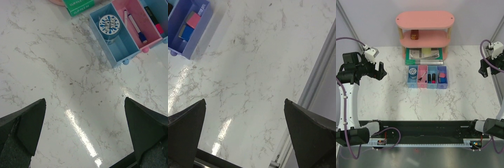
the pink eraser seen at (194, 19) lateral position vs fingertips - left: 15.4 centimeters
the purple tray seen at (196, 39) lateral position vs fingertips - left: 14.6 centimeters
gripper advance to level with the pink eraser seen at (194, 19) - 34.0 centimeters
